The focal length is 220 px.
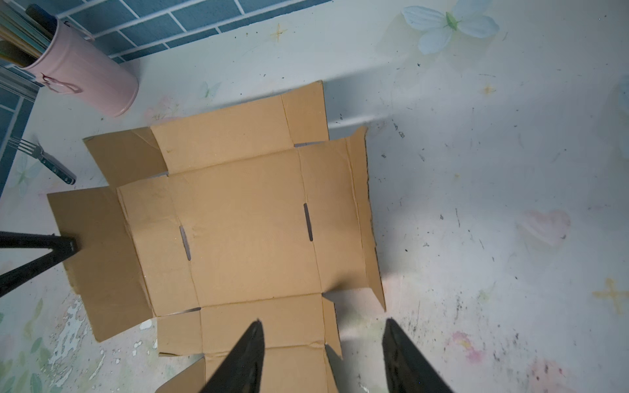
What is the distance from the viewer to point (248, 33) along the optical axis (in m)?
0.385

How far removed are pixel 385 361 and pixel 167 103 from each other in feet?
1.626

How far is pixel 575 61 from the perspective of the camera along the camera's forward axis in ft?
0.775

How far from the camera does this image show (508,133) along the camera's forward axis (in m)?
0.238

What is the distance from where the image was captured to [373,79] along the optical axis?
0.976 ft

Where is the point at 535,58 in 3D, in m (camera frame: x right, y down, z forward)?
(0.241, -0.155, 0.248)

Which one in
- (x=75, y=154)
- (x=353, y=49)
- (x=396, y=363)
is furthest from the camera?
(x=75, y=154)

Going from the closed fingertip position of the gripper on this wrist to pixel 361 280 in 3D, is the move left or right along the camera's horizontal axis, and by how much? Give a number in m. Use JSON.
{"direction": "right", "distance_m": 0.046}

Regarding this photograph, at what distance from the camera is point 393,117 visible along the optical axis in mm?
277

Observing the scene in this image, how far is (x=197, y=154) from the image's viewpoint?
24.5cm

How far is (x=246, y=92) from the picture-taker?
0.355m

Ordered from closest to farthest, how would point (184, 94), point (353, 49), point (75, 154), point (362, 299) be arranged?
point (362, 299), point (353, 49), point (184, 94), point (75, 154)

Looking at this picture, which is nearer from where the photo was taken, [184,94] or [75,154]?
[184,94]

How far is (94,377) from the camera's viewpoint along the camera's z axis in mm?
312

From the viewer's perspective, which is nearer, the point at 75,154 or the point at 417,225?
the point at 417,225

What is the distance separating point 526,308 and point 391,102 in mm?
245

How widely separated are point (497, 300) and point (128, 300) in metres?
0.387

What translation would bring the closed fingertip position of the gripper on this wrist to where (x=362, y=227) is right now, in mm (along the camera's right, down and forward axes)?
(44, -30, 132)

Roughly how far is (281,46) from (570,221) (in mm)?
418

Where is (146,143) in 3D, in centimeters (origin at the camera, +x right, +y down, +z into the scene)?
(-18.8, -6.3, 24.0)

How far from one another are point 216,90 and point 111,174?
21.5cm

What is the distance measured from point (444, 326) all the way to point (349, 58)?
33.1 centimetres

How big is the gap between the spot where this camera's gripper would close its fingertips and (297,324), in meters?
0.170

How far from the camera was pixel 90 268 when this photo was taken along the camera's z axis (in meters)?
0.225

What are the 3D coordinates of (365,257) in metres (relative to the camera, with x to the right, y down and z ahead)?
(0.047, 0.051, 0.234)

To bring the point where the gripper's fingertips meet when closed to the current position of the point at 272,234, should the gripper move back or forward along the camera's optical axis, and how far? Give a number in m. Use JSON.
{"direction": "forward", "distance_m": 0.154}

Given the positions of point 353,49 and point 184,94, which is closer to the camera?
point 353,49
